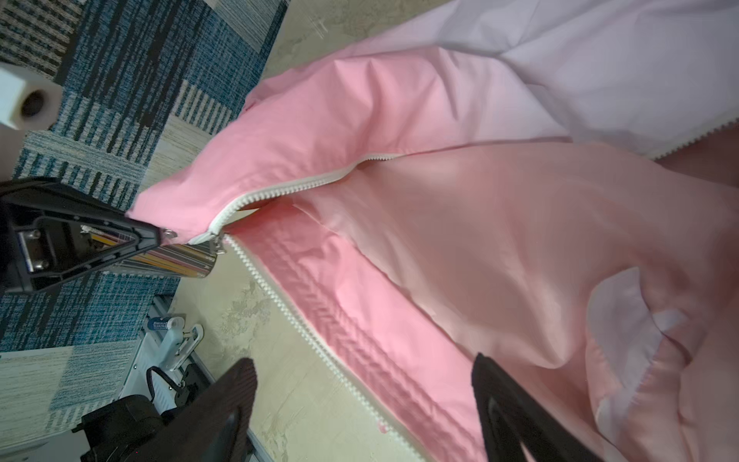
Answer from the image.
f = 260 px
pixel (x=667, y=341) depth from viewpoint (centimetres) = 16.7
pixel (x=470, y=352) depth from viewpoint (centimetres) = 16.5
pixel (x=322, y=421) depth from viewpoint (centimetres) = 31.9
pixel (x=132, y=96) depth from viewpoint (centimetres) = 46.2
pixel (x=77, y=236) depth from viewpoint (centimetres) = 19.8
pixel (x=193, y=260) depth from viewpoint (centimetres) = 46.8
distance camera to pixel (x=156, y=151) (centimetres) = 51.0
